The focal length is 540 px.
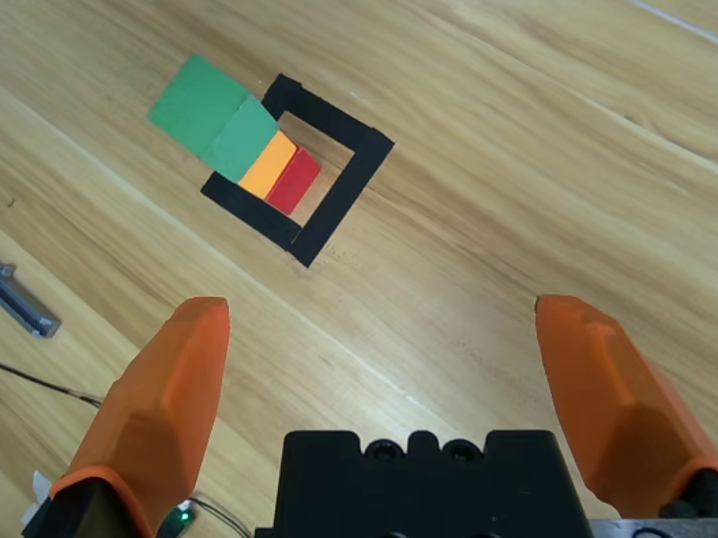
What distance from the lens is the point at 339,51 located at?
1.242 ft

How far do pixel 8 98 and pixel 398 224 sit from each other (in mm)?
345

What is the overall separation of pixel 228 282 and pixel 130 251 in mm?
84

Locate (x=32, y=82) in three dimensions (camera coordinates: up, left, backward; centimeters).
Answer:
(15.2, 26.7, -43.8)

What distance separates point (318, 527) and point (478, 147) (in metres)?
0.31

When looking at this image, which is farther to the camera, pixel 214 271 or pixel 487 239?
pixel 214 271

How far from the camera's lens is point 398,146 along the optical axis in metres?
0.36

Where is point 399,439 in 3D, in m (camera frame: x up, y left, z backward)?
(-0.107, -0.026, -0.333)

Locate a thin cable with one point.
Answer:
[8,368]

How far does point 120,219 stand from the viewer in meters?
0.40

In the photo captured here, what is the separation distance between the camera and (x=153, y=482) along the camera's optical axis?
0.10 meters

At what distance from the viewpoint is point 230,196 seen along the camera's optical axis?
0.38m

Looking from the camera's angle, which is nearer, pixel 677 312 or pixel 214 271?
pixel 677 312

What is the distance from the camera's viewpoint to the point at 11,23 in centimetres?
45.1

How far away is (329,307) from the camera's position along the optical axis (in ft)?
1.17

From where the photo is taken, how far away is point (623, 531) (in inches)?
2.86

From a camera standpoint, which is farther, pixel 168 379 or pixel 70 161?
pixel 70 161

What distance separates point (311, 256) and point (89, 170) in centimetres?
19.6
